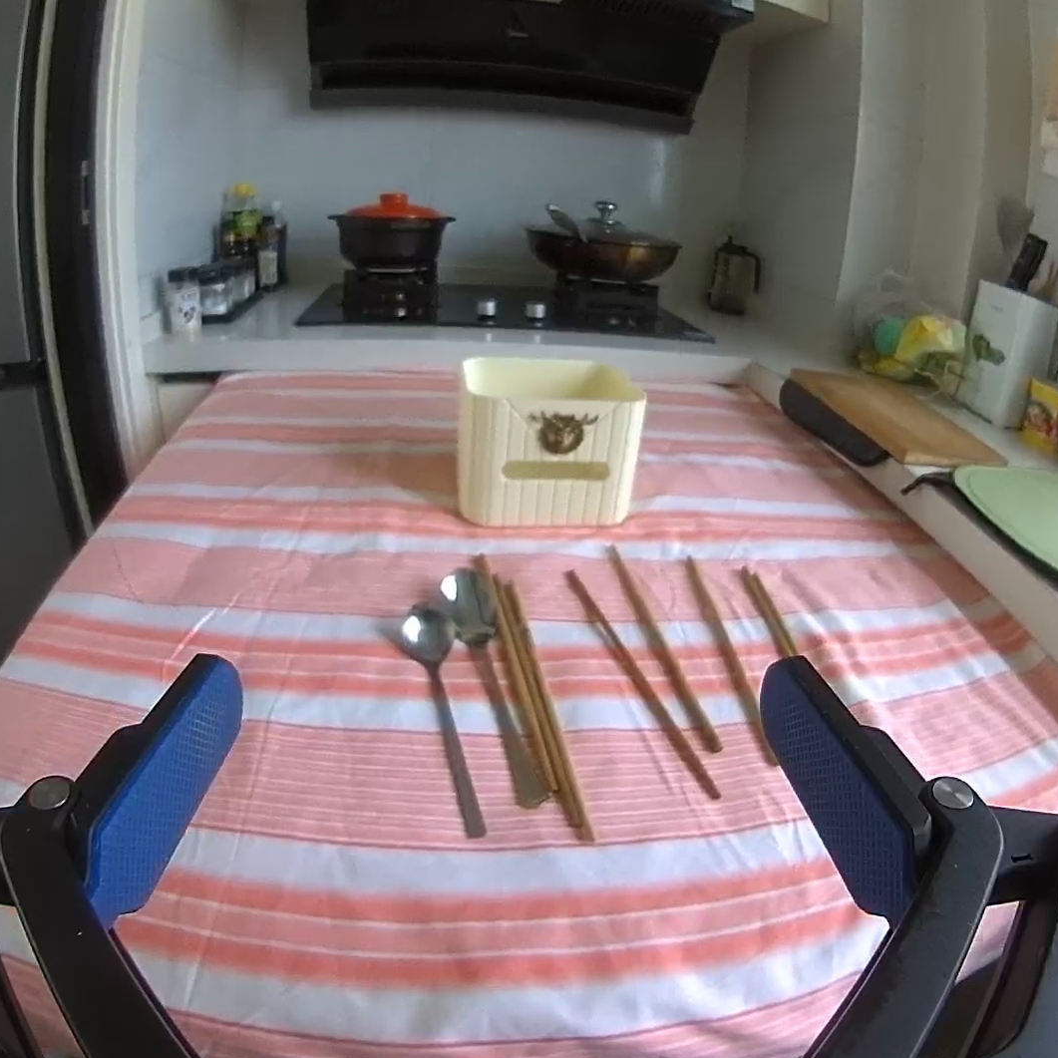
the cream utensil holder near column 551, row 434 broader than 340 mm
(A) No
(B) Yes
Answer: A
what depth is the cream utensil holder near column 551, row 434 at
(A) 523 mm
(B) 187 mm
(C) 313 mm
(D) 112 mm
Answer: A
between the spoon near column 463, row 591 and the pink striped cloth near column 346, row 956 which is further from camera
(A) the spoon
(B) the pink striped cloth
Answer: A
